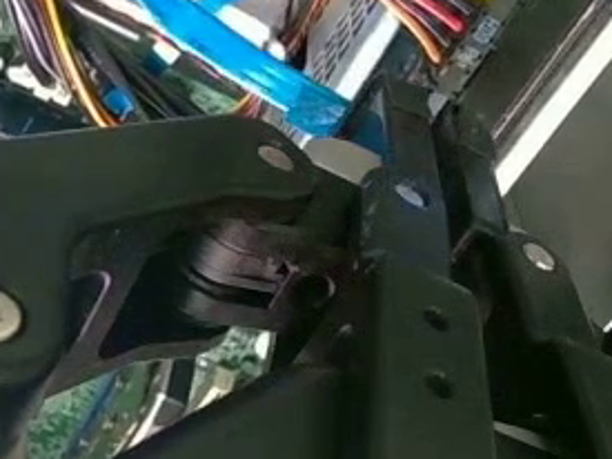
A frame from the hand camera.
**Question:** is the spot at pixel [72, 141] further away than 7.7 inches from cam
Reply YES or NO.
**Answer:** NO

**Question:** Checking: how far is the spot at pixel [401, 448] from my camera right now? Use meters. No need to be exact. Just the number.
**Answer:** 0.07

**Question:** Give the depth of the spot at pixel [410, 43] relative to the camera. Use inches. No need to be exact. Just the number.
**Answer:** 7

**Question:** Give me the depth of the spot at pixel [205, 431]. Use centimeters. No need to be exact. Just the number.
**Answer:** 8

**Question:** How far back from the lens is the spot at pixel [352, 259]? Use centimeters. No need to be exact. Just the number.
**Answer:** 11

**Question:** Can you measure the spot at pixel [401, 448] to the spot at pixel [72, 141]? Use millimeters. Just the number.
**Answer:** 50

